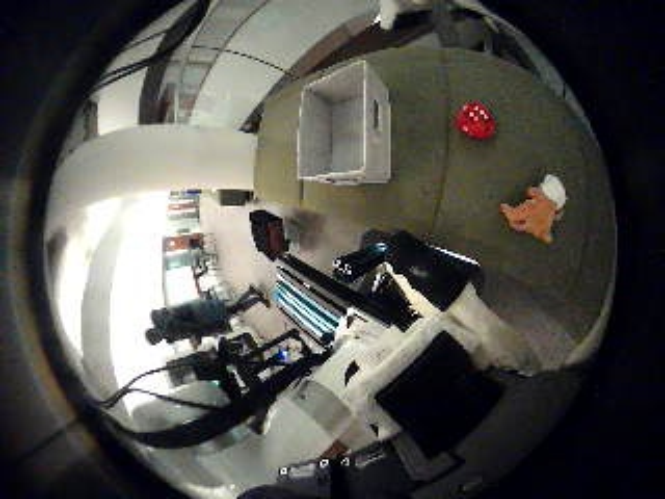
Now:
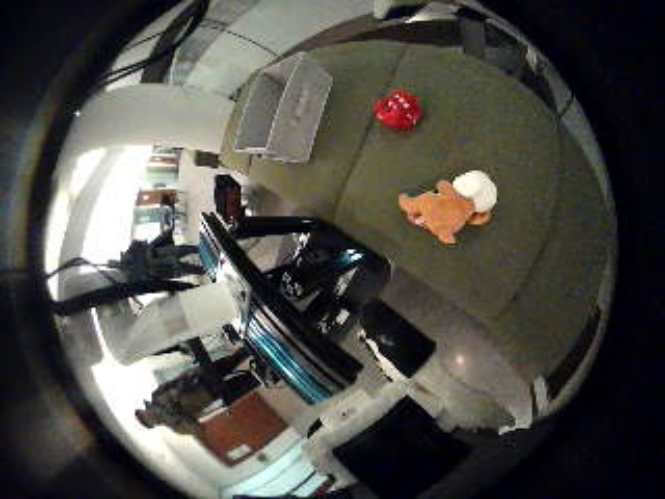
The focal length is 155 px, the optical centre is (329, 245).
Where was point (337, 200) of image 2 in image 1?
[432, 217]
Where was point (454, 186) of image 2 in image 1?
[543, 191]
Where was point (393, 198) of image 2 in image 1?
[492, 209]
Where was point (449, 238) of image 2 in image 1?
[549, 238]
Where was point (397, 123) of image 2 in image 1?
[484, 134]
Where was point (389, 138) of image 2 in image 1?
[472, 148]
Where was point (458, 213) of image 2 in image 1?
[550, 216]
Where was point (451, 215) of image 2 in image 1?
[547, 218]
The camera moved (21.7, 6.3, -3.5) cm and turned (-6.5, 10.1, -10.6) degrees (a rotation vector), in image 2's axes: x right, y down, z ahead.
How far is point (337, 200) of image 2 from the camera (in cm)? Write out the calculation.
In image 1: (432, 217)
Lens distortion: too large to triangulate
Depth by eye ≈ 46.7 cm
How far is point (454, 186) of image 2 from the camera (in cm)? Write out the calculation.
In image 1: (543, 191)
Lens distortion: too large to triangulate
Depth by eye ≈ 22.9 cm
